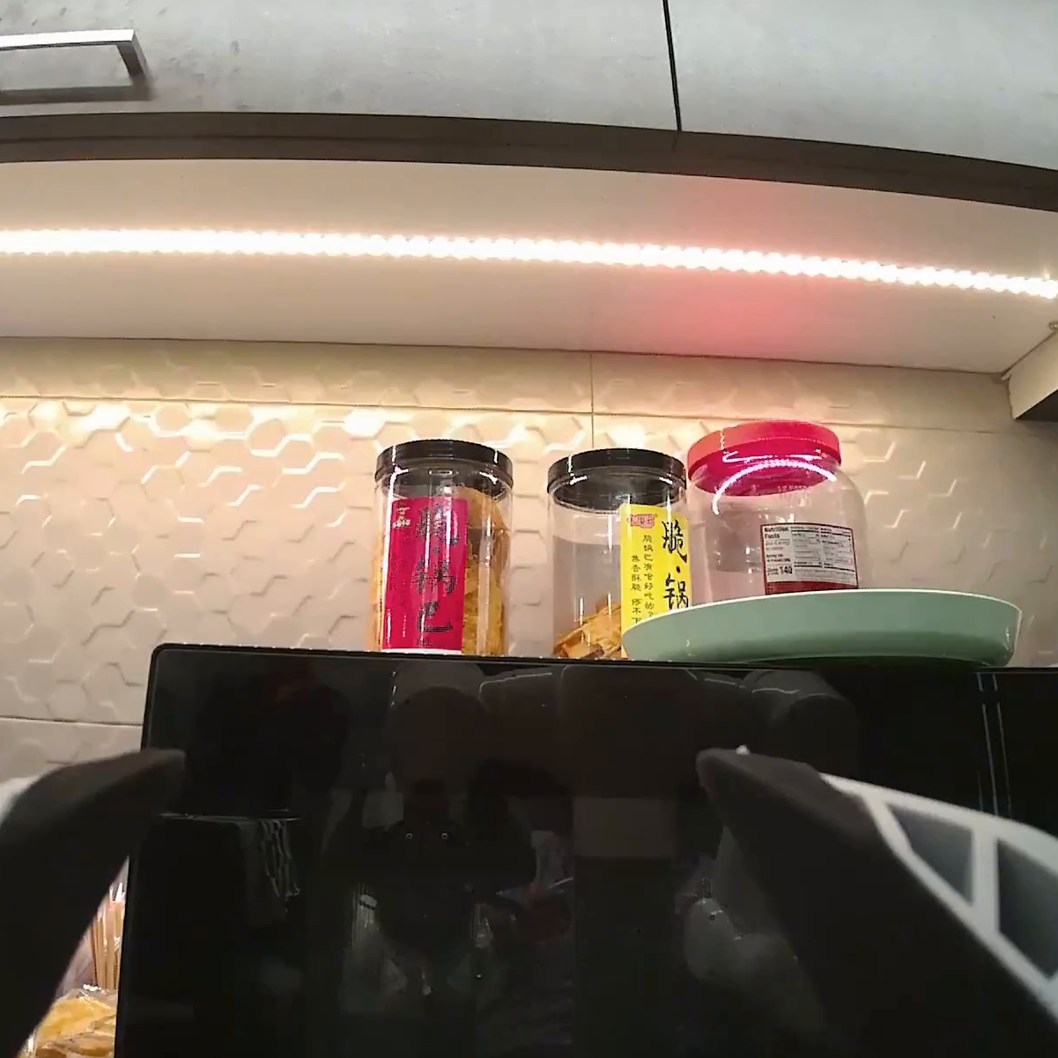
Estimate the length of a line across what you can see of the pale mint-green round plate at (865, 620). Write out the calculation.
Physical size ≈ 16.0 cm
Opposite edges: (632, 625), (1018, 628)
Size in the image = √((1018 − 632)² + (628 − 625)²) = 386 px
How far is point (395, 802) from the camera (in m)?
0.312
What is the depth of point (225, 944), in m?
0.298
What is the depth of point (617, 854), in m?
0.309
